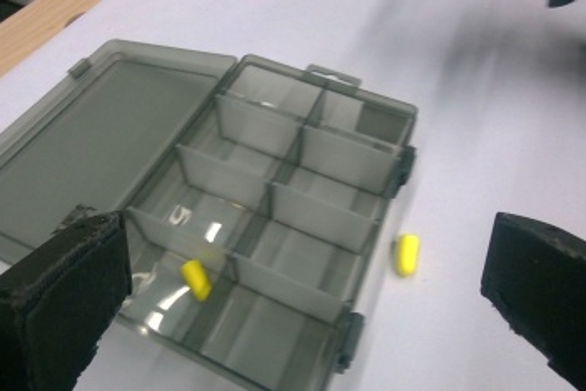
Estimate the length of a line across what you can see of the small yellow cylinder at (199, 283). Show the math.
True span: about 2.2 cm
Edge pixels: (187, 263), (207, 296)
Span in pixels = sqrt((207 - 187)^2 + (296 - 263)^2) = 39 px
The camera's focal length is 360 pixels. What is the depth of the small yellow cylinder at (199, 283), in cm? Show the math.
Depth = focal length * true span / span in pixels = 360 * 2.2 / 39 = 20.3 cm
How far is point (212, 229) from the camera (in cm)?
23.6
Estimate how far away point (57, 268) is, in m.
0.062
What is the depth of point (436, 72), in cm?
32.7
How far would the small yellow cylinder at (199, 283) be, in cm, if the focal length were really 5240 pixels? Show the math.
Depth = focal length * true span / span in pixels = 5240 * 2.2 / 39 = 295.6 cm
